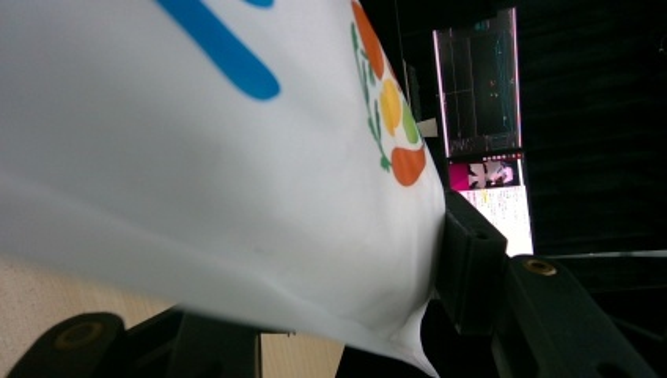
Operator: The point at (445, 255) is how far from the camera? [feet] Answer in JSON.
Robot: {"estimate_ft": 0.3}
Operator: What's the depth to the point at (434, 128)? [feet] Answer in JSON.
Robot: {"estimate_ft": 7.6}
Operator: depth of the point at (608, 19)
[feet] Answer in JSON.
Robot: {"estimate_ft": 7.0}
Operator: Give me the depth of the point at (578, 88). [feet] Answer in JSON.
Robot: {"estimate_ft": 7.3}
